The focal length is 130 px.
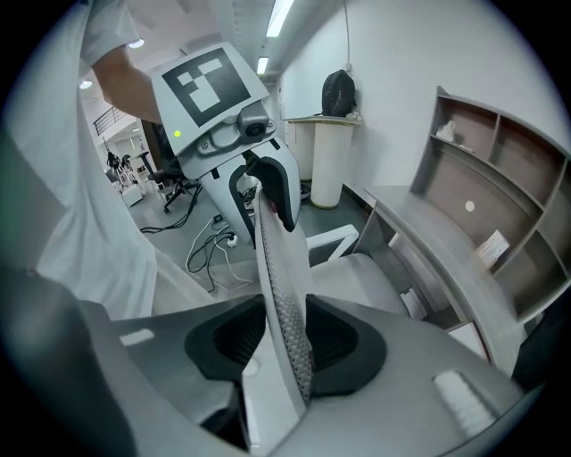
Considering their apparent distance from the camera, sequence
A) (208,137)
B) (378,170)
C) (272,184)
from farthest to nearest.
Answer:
(378,170) > (272,184) > (208,137)

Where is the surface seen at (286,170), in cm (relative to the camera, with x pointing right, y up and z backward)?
(0.2, 6.4, -14.0)

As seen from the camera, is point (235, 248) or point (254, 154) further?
point (235, 248)

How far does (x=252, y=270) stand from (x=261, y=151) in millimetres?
866

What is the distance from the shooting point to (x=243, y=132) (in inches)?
3.81

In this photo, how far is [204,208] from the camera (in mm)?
1290

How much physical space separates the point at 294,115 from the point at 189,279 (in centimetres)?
339.1

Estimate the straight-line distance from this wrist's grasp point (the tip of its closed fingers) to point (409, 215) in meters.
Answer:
0.63

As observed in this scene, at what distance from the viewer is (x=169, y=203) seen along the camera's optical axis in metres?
1.30

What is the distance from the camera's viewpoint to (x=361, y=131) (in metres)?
0.96

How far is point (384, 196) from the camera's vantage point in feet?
1.79

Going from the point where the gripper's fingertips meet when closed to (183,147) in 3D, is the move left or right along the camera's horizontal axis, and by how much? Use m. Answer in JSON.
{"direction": "left", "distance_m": 0.066}

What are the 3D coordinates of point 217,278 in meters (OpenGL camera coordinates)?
(-0.482, -0.355, -0.863)

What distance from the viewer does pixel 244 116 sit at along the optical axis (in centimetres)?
8.5

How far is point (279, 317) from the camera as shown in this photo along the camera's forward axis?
80 mm

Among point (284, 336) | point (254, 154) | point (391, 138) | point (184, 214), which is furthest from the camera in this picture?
point (184, 214)

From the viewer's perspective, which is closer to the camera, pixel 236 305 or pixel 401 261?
pixel 236 305

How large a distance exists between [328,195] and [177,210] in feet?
5.38

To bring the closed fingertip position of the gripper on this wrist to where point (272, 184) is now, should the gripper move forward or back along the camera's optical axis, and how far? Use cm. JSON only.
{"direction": "forward", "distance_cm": 5.7}

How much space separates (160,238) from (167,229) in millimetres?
121

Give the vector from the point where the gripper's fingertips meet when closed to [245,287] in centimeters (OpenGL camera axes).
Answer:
(-29.6, -39.9, -85.6)

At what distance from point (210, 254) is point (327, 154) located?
1.12m

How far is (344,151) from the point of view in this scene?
2.934 ft

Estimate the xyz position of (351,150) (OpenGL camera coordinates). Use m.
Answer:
(0.669, 0.789, -1.164)

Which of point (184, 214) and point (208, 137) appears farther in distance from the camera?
point (184, 214)

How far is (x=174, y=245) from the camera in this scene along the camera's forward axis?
92.0cm

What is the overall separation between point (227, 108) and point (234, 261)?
848 millimetres
